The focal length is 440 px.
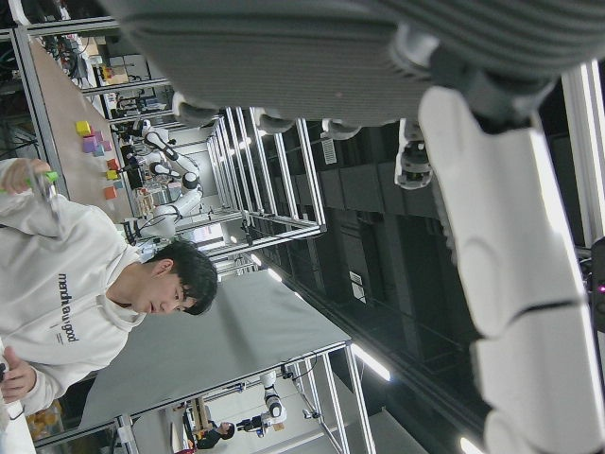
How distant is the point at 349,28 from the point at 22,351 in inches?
53.82

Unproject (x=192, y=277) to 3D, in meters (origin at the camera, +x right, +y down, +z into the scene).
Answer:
(-0.324, 0.152, 1.268)

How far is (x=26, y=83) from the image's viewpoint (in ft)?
6.109

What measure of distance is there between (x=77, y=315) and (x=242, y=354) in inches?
53.73

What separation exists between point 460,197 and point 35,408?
141.8 cm

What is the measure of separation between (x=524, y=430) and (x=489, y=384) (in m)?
0.011

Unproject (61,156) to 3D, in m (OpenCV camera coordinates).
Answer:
(-1.100, -0.312, 1.982)

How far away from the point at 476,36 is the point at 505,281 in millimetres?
47

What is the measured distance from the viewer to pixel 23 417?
1.016 meters

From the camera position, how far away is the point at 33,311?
116.5cm

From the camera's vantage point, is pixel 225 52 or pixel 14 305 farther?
pixel 14 305

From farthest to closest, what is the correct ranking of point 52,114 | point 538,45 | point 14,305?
1. point 52,114
2. point 14,305
3. point 538,45

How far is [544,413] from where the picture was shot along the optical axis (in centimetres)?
8.8

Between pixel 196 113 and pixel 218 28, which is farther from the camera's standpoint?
pixel 196 113

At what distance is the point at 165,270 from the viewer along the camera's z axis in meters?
1.278

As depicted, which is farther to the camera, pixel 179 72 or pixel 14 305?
pixel 14 305

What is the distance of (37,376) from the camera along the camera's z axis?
113.7 cm

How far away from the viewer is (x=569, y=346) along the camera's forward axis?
8.5 cm

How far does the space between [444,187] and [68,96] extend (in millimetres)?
2839

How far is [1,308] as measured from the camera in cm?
112.9

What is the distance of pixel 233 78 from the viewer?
0.108 m

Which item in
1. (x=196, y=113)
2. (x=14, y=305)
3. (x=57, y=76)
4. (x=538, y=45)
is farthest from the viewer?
(x=57, y=76)

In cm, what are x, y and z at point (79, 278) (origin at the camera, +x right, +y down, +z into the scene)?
(-62.3, 14.8, 121.3)
